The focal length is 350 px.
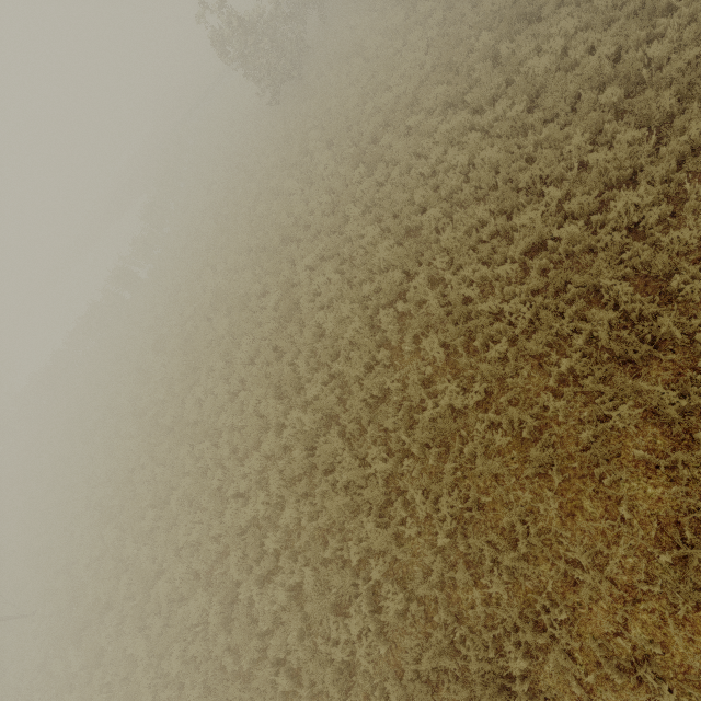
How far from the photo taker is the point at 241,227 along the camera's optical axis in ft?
58.7

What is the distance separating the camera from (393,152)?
1221 centimetres

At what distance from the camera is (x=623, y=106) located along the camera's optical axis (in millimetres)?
7723

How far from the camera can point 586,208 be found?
7121mm

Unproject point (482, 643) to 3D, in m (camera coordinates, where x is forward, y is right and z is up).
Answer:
(5.75, 2.17, -4.81)

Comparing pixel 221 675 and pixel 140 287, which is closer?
pixel 221 675

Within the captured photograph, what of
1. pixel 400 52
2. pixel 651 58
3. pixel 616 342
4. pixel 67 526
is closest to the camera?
pixel 616 342

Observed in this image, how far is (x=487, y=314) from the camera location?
25.0 ft

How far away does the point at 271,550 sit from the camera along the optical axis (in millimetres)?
8555

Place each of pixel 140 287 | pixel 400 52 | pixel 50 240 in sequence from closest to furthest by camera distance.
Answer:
pixel 400 52
pixel 140 287
pixel 50 240

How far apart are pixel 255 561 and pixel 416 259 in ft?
30.2

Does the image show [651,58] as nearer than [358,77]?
Yes

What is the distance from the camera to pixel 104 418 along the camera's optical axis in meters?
19.6

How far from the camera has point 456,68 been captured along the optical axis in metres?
11.8

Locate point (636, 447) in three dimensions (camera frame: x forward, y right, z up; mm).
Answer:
(5512, 4504, -1524)

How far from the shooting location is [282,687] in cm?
732

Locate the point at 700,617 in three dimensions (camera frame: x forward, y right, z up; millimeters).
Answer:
(4508, 4501, -3430)

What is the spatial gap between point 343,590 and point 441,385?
469 centimetres

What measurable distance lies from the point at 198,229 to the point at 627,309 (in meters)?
21.8

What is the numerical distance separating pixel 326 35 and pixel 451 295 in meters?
20.7

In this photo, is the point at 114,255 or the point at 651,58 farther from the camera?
the point at 114,255

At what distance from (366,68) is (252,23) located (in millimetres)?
9082
